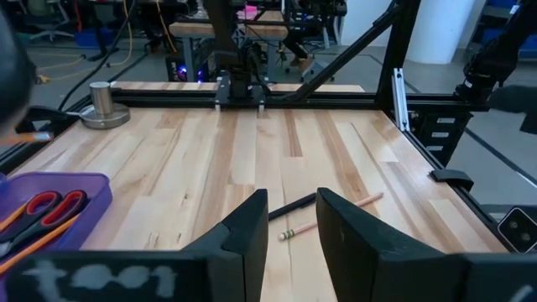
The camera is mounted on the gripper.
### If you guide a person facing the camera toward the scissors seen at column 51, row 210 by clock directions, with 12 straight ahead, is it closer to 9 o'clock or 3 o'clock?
3 o'clock

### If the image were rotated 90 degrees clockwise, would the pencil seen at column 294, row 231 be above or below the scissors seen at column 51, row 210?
below

